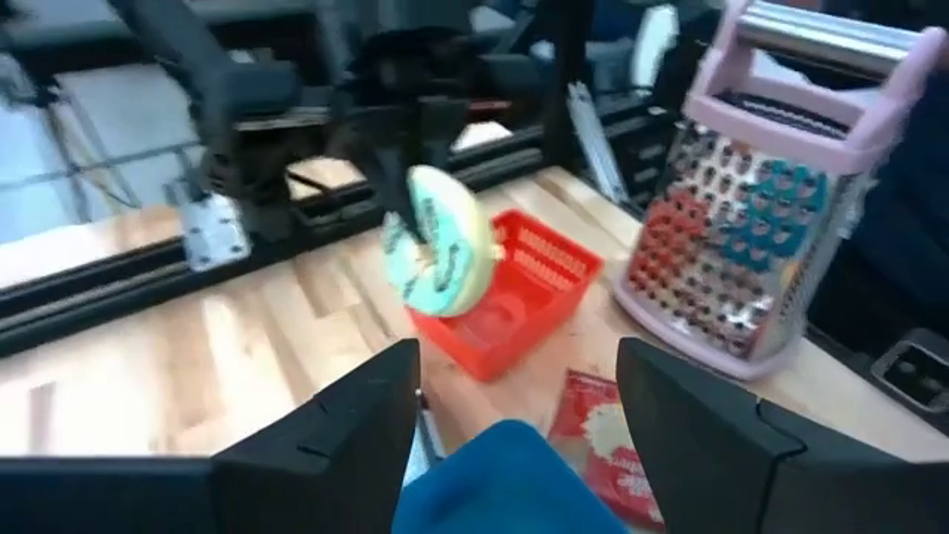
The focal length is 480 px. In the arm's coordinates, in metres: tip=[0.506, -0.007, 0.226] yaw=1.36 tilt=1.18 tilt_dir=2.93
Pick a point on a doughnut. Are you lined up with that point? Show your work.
Doughnut: at (438, 244)
Going straight down, the gripper lands: below the picture
Error right in the picture ≈ -0.033 m
Error up in the picture ≈ 0.132 m
Picture right, in the arm's axes = (cos(yaw), sin(yaw)) = (cos(1.36), sin(1.36)) = (0.209, 0.978)
Picture up, in the arm's axes = (-sin(yaw), cos(yaw)) = (-0.978, 0.209)
Move = error right × picture right + error up × picture up = -0.033 × (0.209, 0.978) + 0.132 × (-0.978, 0.209) = (-0.136, -0.005) m
New position = tip + move = (0.506, -0.007) + (-0.136, -0.005) = (0.370, -0.012) m
Length of the move = √((-0.136)² + (-0.005)²) = 0.136 m
Lined up (within 0.02 m)? 0.136 ≥ 0.02, so no
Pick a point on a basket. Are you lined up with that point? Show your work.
Basket: at (510, 289)
Going straight down, the gripper lands: below the picture
Error right in the picture ≈ 0.018 m
Error up in the picture ≈ 0.261 m
Picture right, in the arm's axes = (cos(yaw), sin(yaw)) = (cos(1.36), sin(1.36)) = (0.209, 0.978)
Picture up, in the arm's axes = (-sin(yaw), cos(yaw)) = (-0.978, 0.209)
Move = error right × picture right + error up × picture up = 0.018 × (0.209, 0.978) + 0.261 × (-0.978, 0.209) = (-0.251, 0.072) m
New position = tip + move = (0.506, -0.007) + (-0.251, 0.072) = (0.255, 0.065) m
Length of the move = √((-0.251)² + 0.072²) = 0.261 m
Lined up (within 0.02 m)? 0.261 ≥ 0.02, so no
